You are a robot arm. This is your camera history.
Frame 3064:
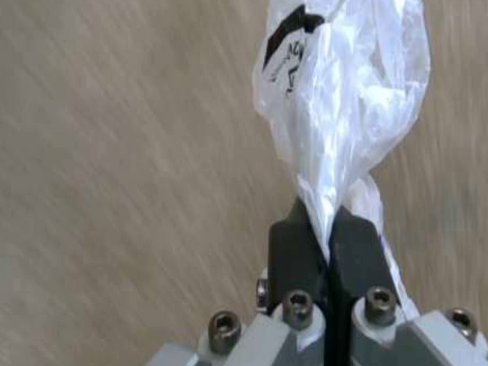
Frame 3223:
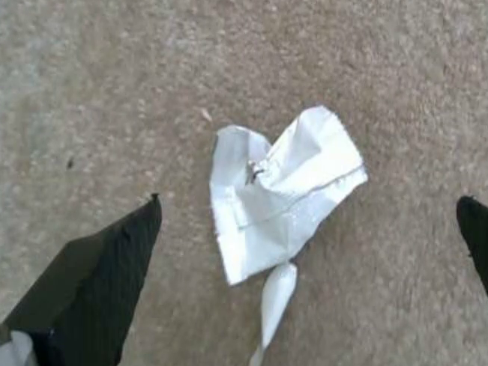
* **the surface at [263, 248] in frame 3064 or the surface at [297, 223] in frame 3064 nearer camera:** the surface at [297, 223] in frame 3064
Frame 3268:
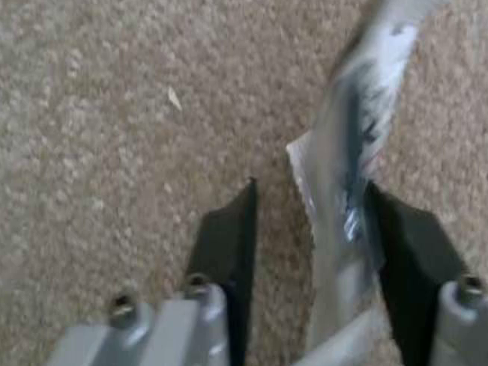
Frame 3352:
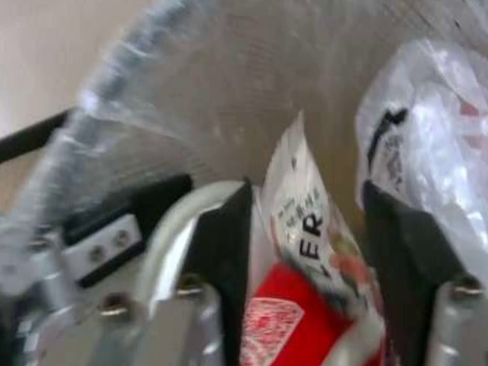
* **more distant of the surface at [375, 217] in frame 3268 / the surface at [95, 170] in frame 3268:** the surface at [95, 170] in frame 3268
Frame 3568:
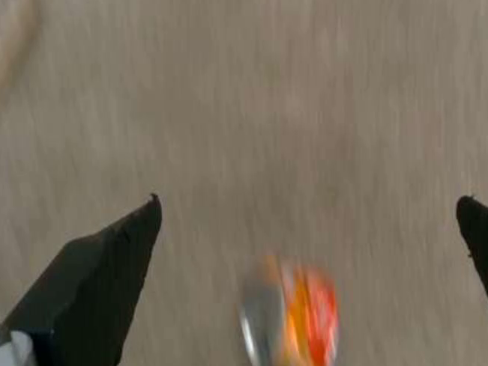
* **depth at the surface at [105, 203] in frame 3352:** 16.5 centimetres
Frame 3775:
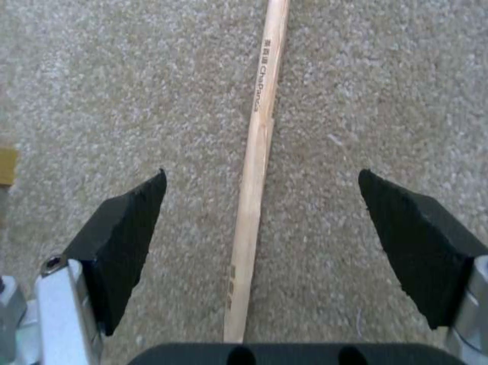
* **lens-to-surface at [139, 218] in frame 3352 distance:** 17.0 centimetres
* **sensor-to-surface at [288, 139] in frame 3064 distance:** 12.6 centimetres
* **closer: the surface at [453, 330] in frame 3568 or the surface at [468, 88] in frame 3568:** the surface at [453, 330] in frame 3568
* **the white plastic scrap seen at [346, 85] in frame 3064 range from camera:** 11.8 centimetres
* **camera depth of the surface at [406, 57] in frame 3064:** 12.3 centimetres
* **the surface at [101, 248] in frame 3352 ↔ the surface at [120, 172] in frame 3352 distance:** 2.6 centimetres
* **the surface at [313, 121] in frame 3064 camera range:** 11.7 centimetres
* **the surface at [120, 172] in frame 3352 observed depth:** 16.6 centimetres
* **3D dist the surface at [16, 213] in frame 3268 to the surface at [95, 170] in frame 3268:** 2.9 centimetres
